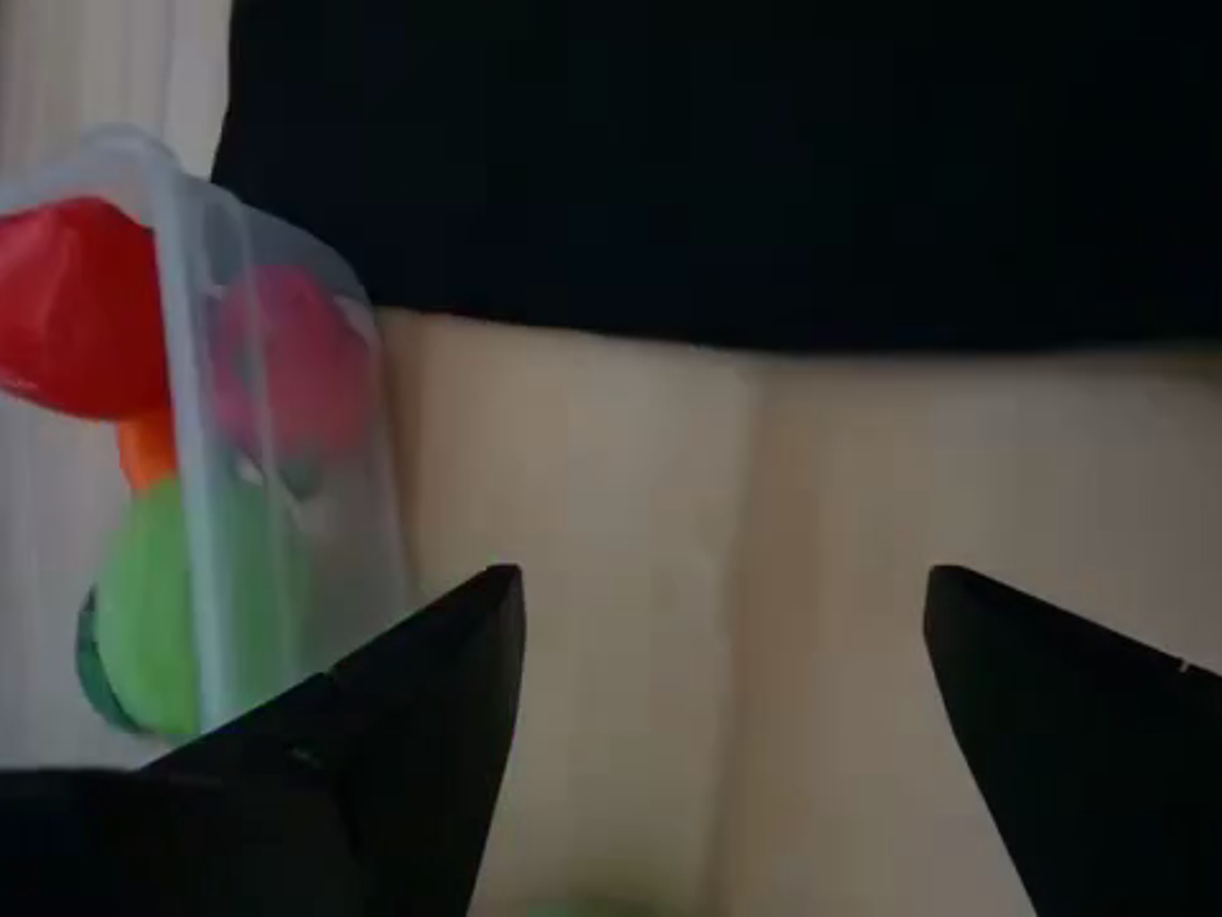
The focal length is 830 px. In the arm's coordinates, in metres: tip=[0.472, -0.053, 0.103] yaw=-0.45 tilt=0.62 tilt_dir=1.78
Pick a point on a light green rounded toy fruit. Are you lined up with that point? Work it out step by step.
Light green rounded toy fruit: at (143, 587)
Where the gripper would land, going straight down: (868, 593)
Error right in the picture ≈ -0.157 m
Error up in the picture ≈ 0.002 m
Picture right, in the arm's axes = (cos(yaw), sin(yaw)) = (cos(-0.45), sin(-0.45)) = (0.900, -0.435)
Picture up, in the arm's axes = (-sin(yaw), cos(yaw)) = (0.435, 0.900)
Move = error right · picture right + error up · picture up = -0.157 · (0.900, -0.435) + 0.002 · (0.435, 0.900) = (-0.140, 0.070) m
New position = tip + move = (0.472, -0.053) + (-0.140, 0.070) = (0.332, 0.017) m
Distance to move = √((-0.140)² + 0.070²) = 0.157 m
Lined up (within 0.02 m)? 0.157 ≥ 0.02, so no
